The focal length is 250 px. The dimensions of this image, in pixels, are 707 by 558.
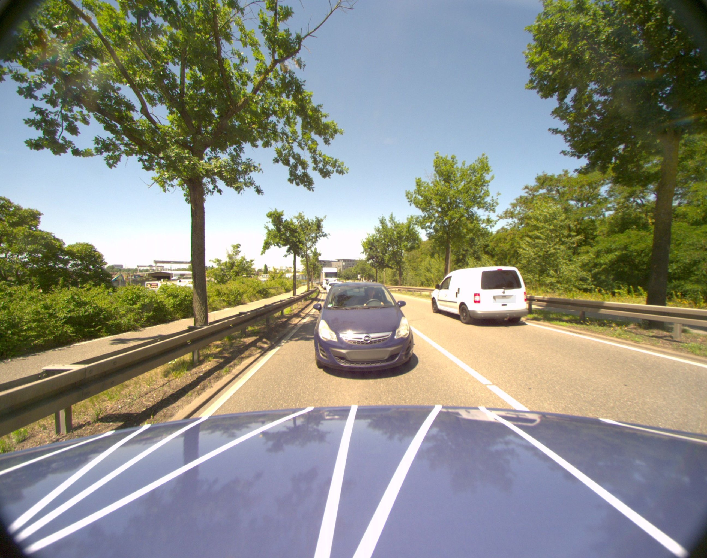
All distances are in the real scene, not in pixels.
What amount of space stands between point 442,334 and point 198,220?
6714mm

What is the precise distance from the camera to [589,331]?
6470 millimetres

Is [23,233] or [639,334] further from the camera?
[23,233]

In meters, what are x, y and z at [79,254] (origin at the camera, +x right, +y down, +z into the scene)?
(-12.47, -1.21, 11.23)

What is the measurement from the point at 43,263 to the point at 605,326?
64.3ft

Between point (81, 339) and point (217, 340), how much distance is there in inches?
164

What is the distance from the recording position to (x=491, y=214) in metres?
15.3

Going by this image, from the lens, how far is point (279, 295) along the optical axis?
2539 centimetres

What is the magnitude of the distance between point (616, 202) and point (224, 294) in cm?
2820

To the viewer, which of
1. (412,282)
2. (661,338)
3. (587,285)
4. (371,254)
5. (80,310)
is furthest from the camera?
(412,282)

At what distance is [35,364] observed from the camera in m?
4.68

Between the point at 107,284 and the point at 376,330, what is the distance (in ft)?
50.7

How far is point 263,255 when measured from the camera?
15.3m

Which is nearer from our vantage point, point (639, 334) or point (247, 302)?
point (639, 334)

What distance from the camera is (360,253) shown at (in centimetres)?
4203

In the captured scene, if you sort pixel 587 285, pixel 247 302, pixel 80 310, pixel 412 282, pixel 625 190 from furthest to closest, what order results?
pixel 412 282 → pixel 587 285 → pixel 247 302 → pixel 625 190 → pixel 80 310

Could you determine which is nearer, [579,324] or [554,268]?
[579,324]

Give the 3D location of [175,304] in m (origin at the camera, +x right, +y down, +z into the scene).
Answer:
(-6.54, 0.81, 9.03)

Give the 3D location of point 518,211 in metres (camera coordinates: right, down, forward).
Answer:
(15.98, -6.85, 24.28)

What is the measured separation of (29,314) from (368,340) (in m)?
6.79

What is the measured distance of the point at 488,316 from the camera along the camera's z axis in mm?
6381

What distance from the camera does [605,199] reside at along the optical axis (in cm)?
2048

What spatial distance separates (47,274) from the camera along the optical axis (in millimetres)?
10911
